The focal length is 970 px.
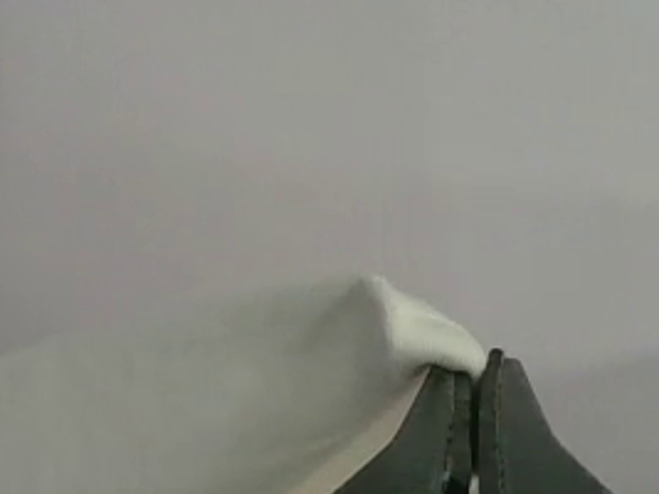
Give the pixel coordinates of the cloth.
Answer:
[178,428]

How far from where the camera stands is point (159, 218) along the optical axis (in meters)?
0.618

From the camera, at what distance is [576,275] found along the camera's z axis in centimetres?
70.8

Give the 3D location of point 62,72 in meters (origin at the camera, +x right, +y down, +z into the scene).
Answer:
(-0.137, -0.091, 0.535)

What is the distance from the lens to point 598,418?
86.2 cm

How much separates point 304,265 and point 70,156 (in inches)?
6.67

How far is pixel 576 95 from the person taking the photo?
1.902ft

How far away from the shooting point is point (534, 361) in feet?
2.571

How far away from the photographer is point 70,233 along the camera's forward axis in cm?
61.9

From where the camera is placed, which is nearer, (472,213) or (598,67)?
(598,67)

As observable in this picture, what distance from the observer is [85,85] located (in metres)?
0.542

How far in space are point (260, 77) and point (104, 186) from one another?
119 millimetres

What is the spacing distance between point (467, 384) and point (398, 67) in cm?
44.1

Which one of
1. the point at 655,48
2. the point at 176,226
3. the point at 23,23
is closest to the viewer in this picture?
the point at 23,23

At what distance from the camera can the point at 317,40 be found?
21.02 inches

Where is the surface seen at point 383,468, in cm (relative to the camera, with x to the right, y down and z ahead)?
(0.6, 2.2, 9.8)

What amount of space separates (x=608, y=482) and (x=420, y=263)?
42.6 cm

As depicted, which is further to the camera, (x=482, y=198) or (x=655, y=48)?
(x=482, y=198)
